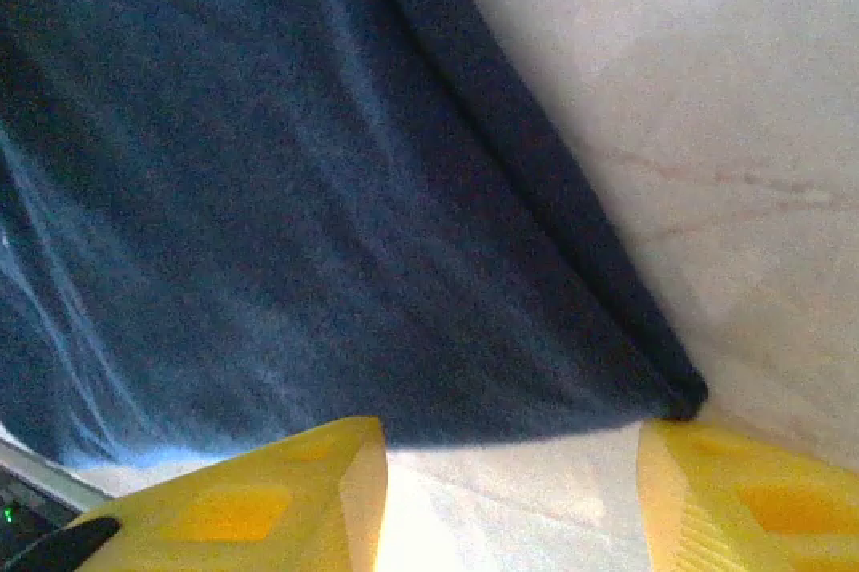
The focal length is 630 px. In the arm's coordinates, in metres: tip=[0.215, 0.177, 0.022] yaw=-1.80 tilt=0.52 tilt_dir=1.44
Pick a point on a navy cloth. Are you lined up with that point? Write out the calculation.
Navy cloth: at (294, 209)
Going straight down, the gripper lands at: (543, 399)
Offset right in the image ≈ -0.050 m
Offset up in the image ≈ 0.022 m
Image right, in the arm's axes = (cos(yaw), sin(yaw)) = (cos(-1.80), sin(-1.80)) = (-0.227, -0.974)
Image up, in the arm's axes = (-sin(yaw), cos(yaw)) = (0.974, -0.227)
Move = offset right · image right + offset up · image up = -0.050 · (-0.227, -0.974) + 0.022 · (0.974, -0.227) = (0.033, 0.044) m
Target = tip + move = (0.215, 0.177) + (0.033, 0.044) = (0.248, 0.221) m
Length of the move = √(0.033² + 0.044²) = 0.055 m
Lined up (within 0.02 m)? 0.055 ≥ 0.02, so no
